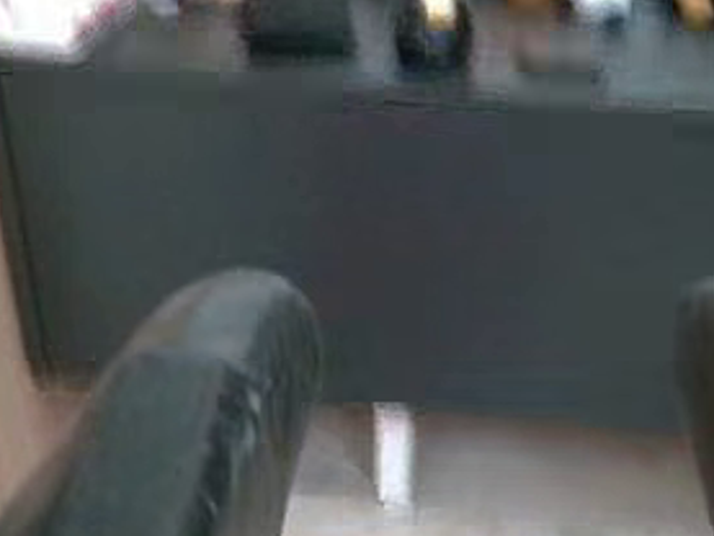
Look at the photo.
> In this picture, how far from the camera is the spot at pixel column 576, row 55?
Approximately 88.3 cm.
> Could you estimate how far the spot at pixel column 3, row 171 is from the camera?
Looks like 92.9 cm.
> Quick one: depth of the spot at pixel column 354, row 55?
The spot at pixel column 354, row 55 sits about 90.6 cm away.
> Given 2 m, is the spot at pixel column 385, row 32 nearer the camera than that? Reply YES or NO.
YES
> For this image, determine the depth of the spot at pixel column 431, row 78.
The spot at pixel column 431, row 78 sits about 86.5 cm away.
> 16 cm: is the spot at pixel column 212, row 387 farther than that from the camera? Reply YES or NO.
NO
